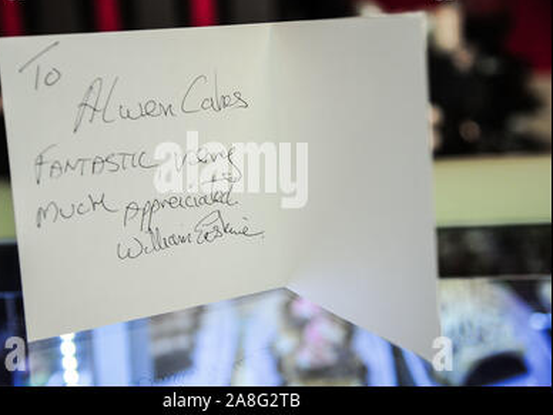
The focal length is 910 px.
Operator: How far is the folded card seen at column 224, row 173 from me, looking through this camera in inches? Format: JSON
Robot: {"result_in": 15.9}
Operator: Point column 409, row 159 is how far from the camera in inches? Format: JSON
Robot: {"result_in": 14.9}
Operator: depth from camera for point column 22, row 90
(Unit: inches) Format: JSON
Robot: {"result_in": 14.9}
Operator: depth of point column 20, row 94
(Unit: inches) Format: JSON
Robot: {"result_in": 14.9}
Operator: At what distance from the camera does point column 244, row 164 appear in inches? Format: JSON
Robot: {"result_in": 15.9}
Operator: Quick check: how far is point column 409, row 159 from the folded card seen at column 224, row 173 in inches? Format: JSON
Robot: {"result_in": 3.2}
